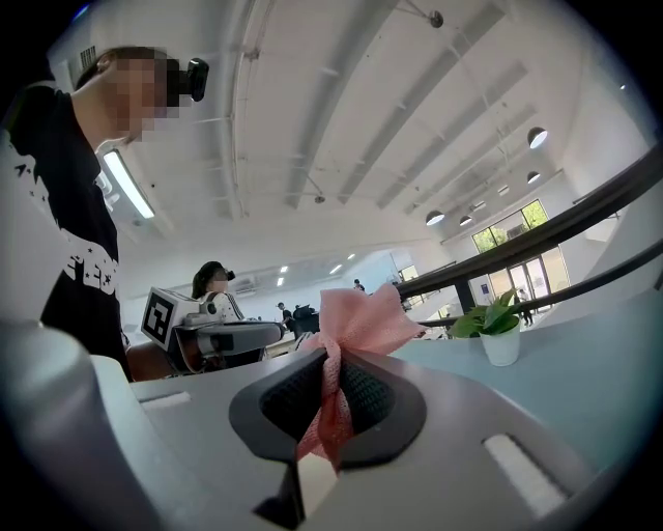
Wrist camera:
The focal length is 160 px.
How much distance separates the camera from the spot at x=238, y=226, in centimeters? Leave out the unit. 323.6
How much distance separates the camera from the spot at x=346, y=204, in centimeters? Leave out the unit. 465.0
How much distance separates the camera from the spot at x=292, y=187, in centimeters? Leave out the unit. 331.1
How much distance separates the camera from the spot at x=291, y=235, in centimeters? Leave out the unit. 372.9
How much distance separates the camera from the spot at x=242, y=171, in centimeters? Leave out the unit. 219.2
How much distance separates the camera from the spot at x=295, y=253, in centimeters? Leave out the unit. 364.7
